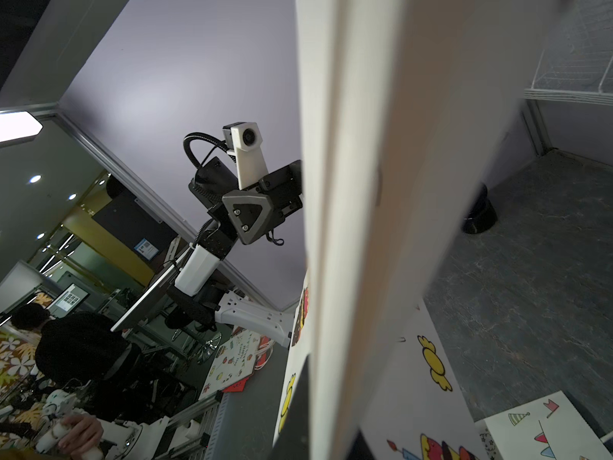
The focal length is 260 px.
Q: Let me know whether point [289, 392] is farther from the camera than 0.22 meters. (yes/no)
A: No
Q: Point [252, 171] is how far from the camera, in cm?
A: 36.2
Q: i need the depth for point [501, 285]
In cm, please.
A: 52.1
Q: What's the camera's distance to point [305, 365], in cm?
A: 8.8
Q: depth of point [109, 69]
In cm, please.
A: 69.2
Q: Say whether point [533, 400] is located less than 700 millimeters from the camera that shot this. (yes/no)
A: Yes
